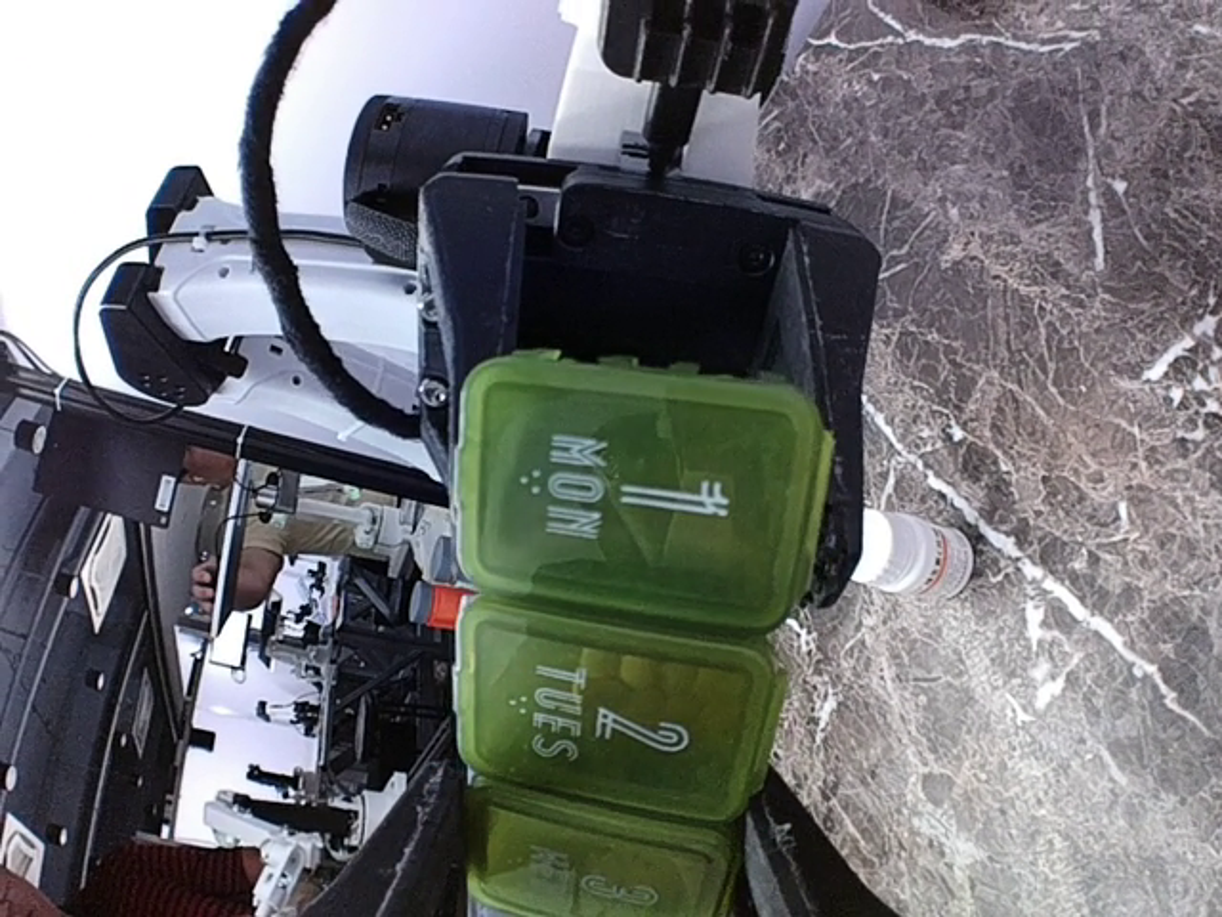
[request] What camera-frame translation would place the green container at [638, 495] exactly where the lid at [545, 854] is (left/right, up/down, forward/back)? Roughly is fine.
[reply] Left by 1cm, then down by 5cm, then forward by 1cm
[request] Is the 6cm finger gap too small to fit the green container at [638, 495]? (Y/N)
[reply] N
